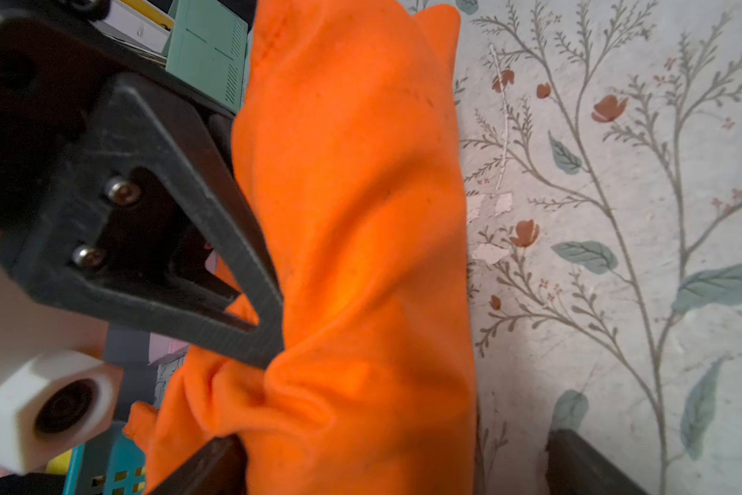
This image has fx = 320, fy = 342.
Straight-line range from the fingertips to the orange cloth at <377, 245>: 2.3 in.
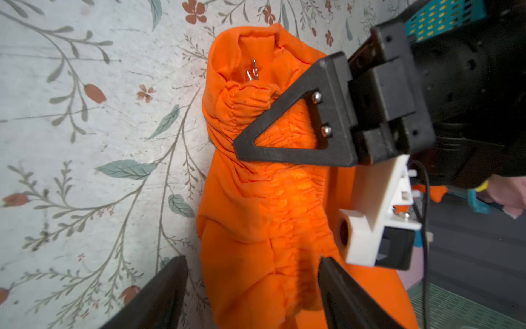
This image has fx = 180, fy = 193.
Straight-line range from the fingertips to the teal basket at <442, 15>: 17.6 in.
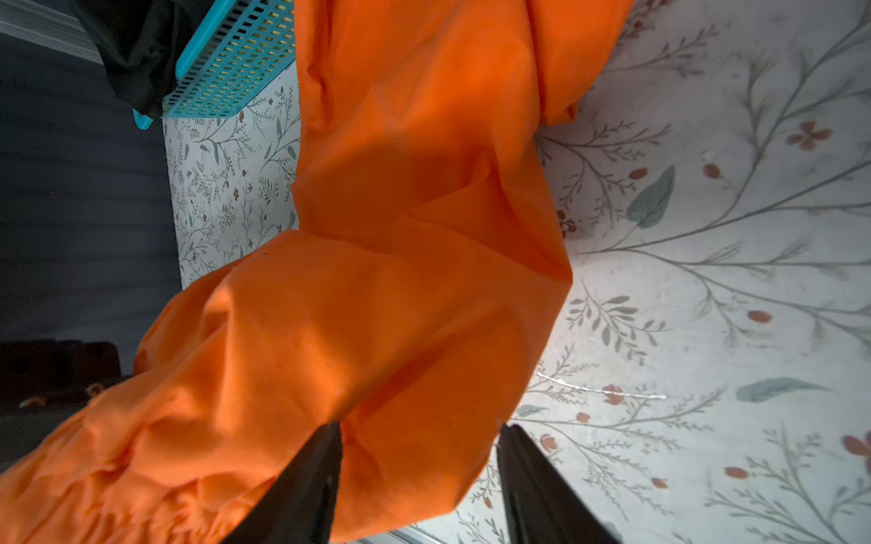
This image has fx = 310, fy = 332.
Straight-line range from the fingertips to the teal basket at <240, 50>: 14.6 in.
